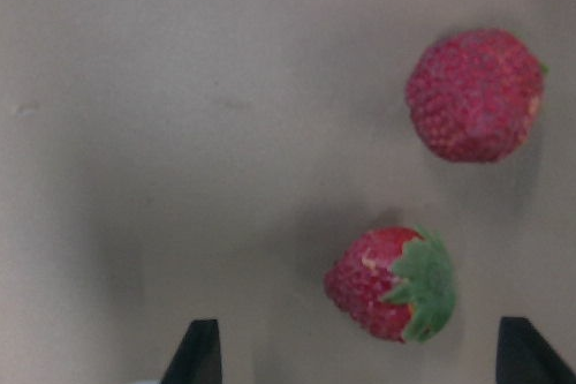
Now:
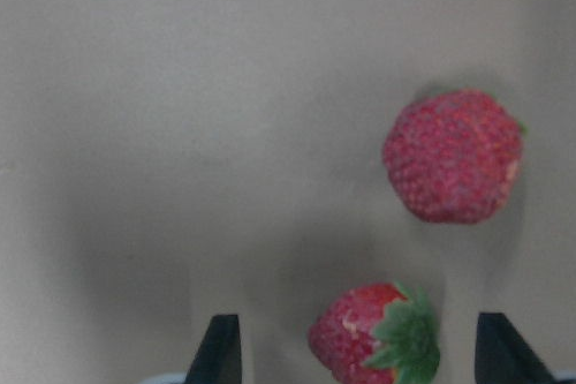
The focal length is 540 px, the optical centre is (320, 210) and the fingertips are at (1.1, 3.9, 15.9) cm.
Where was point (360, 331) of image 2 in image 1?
[379, 267]
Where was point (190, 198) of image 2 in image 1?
[212, 141]
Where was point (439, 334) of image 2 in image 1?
[454, 281]
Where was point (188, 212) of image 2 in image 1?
[209, 155]
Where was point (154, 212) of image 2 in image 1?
[176, 155]
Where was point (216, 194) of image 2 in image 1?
[237, 137]
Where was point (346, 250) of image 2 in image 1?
[364, 195]
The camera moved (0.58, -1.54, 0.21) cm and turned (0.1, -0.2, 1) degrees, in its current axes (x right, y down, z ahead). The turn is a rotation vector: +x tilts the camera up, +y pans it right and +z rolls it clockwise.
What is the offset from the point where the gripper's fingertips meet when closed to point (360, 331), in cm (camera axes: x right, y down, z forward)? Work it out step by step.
In image 1: (379, 267)
Lens distortion: small
With the camera's turn undone = (379, 267) rotated by (-0.1, 0.2, -1) degrees = (382, 267)
Shift in y = 267 - 331 = -64 px
Pixels from centre = 267 - 210 = 57 px
Depth = (focal length * move down - pixels from centre * move ahead) / shift = (540 * (-1.54) - 57 * 0.21) / (-64) = (-831.6 - 11.97) / (-64) = -843.57 / (-64) = 13.2 cm
Right of the camera = (x - centre x) * depth / focal length = (360 - 320) * 13.2 / 540 = 1.0 cm
Down from the camera = (y - centre y) * depth / focal length = (331 - 210) * 13.2 / 540 = 3.0 cm
Offset = (right, down, depth) - fingertips = (1.0, 3.0, 13.2) - (1.1, 3.9, 15.9) = (-0.1, -0.9, -2.7) cm
Would the fingertips close on that exact spot? maybe
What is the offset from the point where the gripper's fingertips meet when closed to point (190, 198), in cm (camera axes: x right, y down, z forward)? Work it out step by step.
In image 1: (212, 141)
Lens distortion: small
With the camera's turn undone = (212, 141) rotated by (-0.1, 0.2, -1) degrees = (213, 144)
Shift in y = 144 - 198 = -54 px
Pixels from centre = 144 - 210 = -66 px
Depth = (focal length * move down - pixels from centre * move ahead) / shift = (540 * (-1.54) - (-66) * 0.21) / (-54) = (-831.6 - (-13.86)) / (-54) = -817.74 / (-54) = 15.1 cm
Right of the camera = (x - centre x) * depth / focal length = (190 - 320) * 15.1 / 540 = -3.6 cm
Down from the camera = (y - centre y) * depth / focal length = (198 - 210) * 15.1 / 540 = -0.3 cm
Offset = (right, down, depth) - fingertips = (-3.6, -0.3, 15.1) - (1.1, 3.9, 15.9) = (-4.7, -4.2, -0.8) cm
Would the fingertips close on that exact spot? no
